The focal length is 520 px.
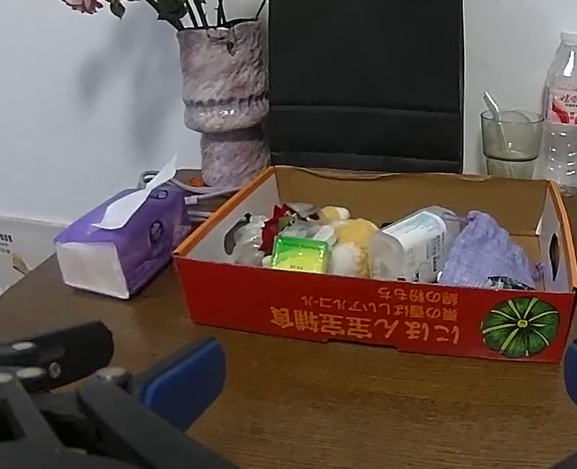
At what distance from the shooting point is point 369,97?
0.620 m

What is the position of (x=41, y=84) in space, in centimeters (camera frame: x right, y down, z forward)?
(-52.8, -29.9, 97.4)

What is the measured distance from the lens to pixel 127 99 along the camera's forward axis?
0.903 m

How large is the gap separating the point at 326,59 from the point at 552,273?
1.228 feet

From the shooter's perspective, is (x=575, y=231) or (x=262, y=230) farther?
(x=575, y=231)

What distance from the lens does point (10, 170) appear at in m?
1.122

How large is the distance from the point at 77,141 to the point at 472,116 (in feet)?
2.476

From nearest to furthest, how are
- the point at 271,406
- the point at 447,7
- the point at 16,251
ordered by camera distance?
the point at 271,406 → the point at 447,7 → the point at 16,251

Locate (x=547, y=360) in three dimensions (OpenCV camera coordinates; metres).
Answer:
(0.193, 0.099, 0.354)

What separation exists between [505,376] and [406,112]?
0.360 meters

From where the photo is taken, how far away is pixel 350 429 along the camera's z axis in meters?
0.334

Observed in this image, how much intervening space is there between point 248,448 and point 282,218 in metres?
0.206

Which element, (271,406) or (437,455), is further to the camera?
(271,406)

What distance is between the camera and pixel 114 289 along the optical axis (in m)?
0.513

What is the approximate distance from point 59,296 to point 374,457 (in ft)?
1.272

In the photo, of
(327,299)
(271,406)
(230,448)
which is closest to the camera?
(230,448)

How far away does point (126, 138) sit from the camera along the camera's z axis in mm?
938

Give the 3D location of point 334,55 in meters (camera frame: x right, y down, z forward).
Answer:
(0.052, -0.220, 0.619)

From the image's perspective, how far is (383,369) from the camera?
1.255 feet

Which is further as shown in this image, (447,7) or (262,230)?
(447,7)

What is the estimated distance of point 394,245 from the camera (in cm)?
43.3

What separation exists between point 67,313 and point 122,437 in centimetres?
48.1

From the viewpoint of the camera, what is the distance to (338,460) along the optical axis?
31.0 cm
